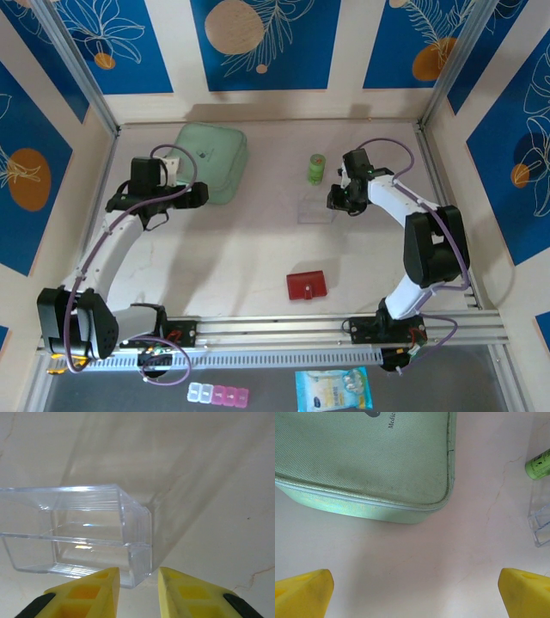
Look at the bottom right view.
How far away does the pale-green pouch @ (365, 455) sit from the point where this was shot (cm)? 18.7
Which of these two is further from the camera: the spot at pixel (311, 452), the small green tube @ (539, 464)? small green tube @ (539, 464)
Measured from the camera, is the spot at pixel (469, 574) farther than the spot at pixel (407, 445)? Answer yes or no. yes
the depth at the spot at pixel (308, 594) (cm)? 7.5
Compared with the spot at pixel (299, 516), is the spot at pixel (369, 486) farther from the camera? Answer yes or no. no
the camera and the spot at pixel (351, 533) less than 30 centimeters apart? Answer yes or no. yes
